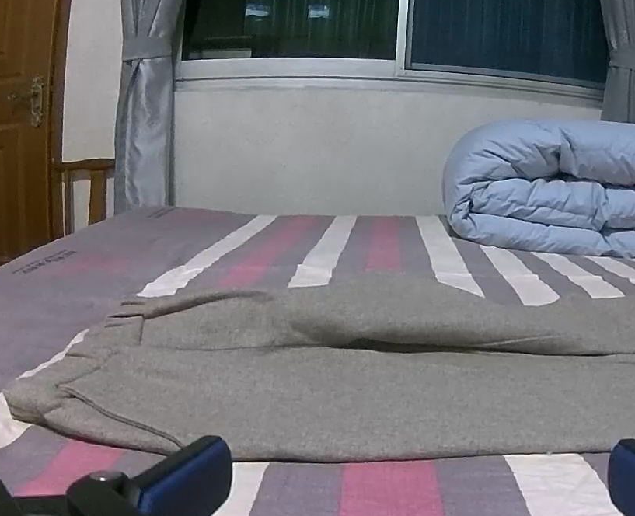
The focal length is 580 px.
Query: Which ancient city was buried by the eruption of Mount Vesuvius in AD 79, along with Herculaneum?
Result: Pompeii
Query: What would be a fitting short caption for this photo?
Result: Clothing laid out on a bed
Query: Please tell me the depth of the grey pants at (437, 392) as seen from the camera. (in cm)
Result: 43 cm
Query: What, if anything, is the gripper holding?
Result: The gripper isn't holding anything.
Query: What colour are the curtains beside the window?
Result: Silvery grey
